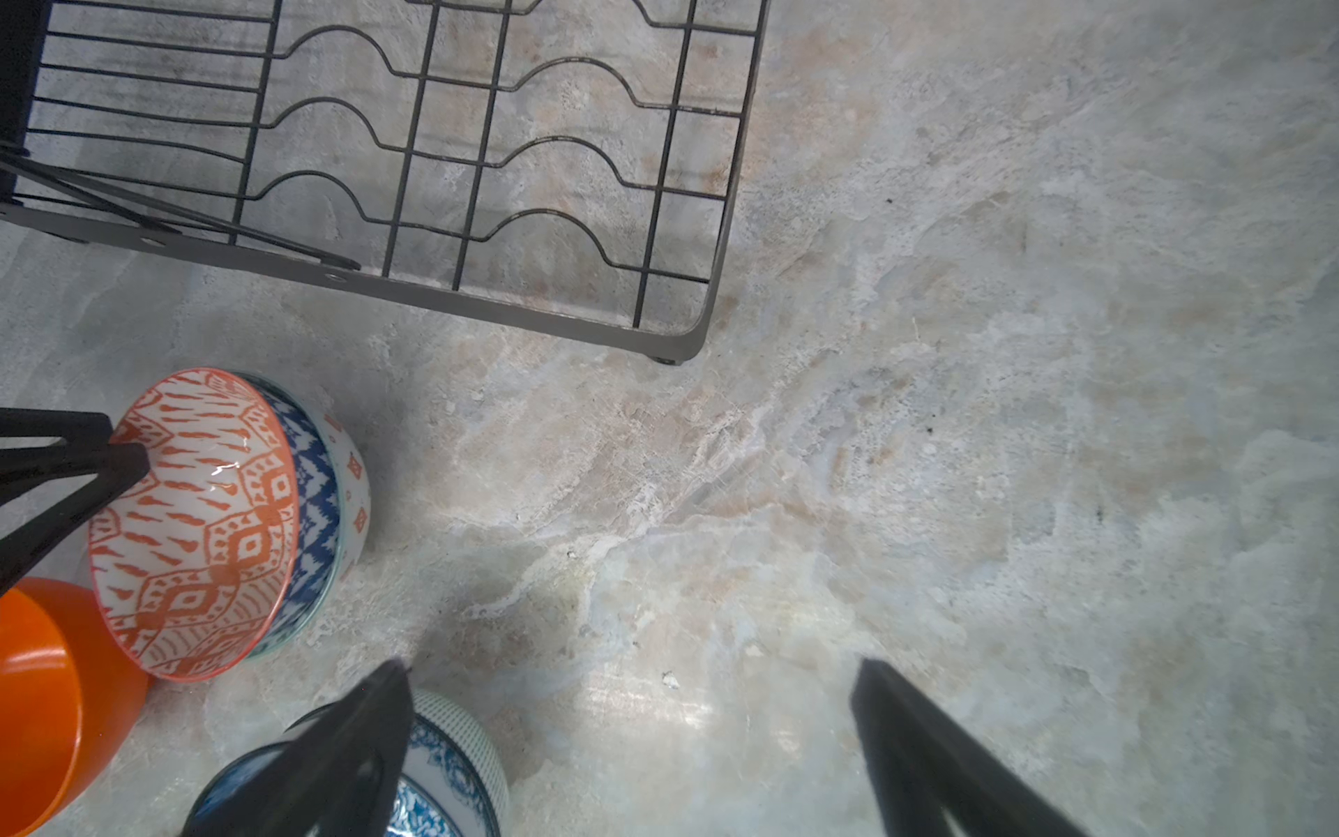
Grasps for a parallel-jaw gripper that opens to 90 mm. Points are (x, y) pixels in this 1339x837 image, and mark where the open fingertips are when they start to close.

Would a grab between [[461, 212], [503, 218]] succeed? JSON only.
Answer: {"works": true}

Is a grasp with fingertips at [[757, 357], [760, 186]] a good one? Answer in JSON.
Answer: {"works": false, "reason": "slips"}

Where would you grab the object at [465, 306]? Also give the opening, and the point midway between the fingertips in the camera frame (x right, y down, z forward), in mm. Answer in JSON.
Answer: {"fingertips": [[573, 202], [573, 363]], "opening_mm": 78, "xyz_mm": [-35, -66, 242]}

